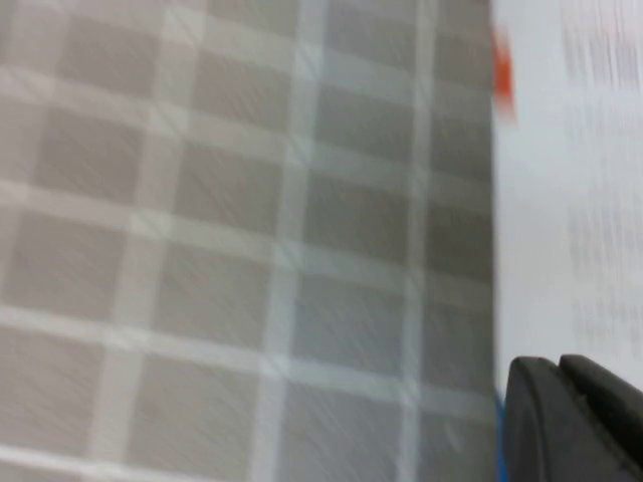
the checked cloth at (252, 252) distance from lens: 23 cm.
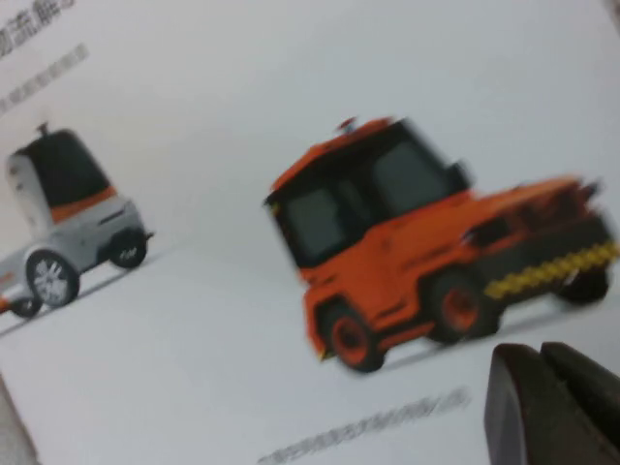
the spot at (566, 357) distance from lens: 10 cm.
